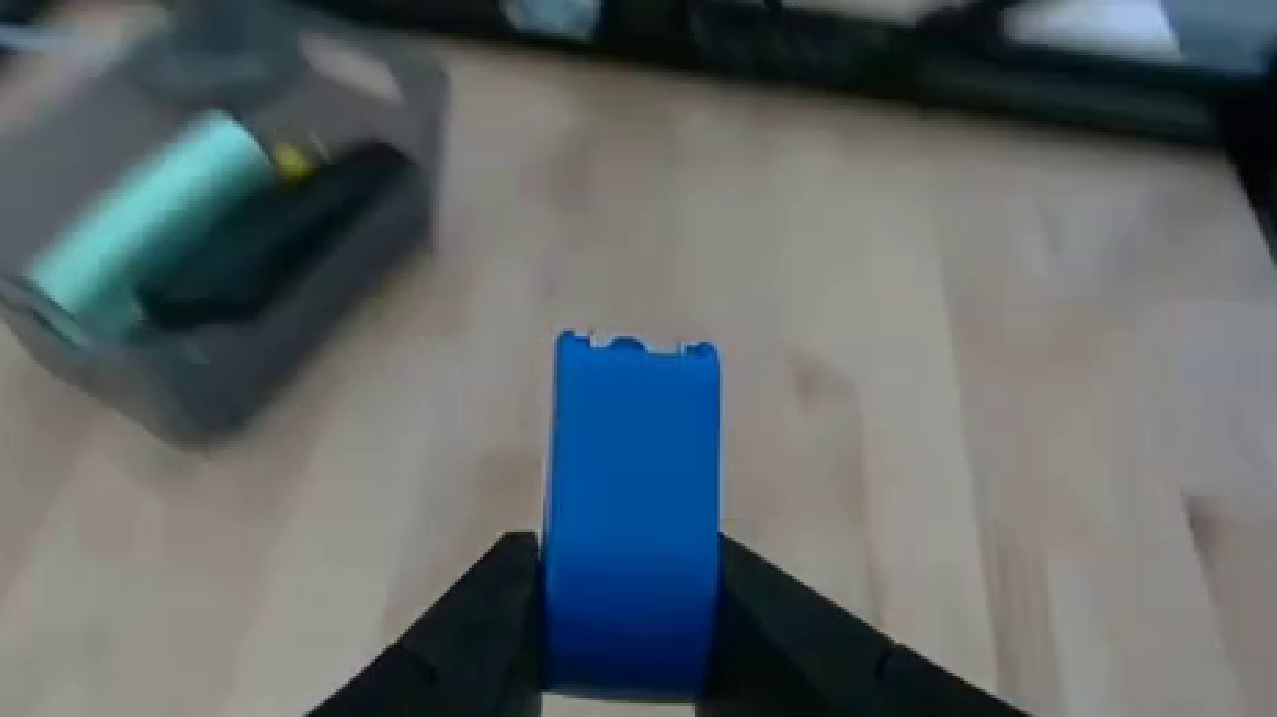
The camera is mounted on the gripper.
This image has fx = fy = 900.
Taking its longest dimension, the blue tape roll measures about 1.5 inches.
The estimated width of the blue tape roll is 0.7 inches.
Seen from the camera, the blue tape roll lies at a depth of 3.5 inches.
